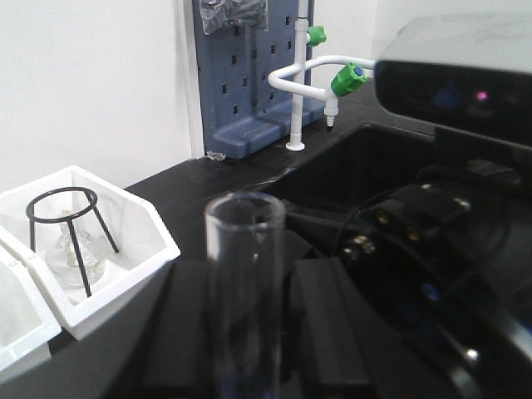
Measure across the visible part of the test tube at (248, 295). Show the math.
Physical size ~ 1.8 cm
Endpoints: (208, 295), (282, 295)
Size in pixels = 282 - 208 = 74 px
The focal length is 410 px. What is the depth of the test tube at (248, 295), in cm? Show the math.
Depth = focal length * physical size / size in pixels = 410 * 1.8 / 74 = 10.0 cm
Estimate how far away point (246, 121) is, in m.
0.963
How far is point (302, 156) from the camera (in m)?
0.913
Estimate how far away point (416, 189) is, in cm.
17.0
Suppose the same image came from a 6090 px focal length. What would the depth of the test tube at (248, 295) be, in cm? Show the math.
Depth = focal length * physical size / size in pixels = 6090 * 1.8 / 74 = 148.1 cm
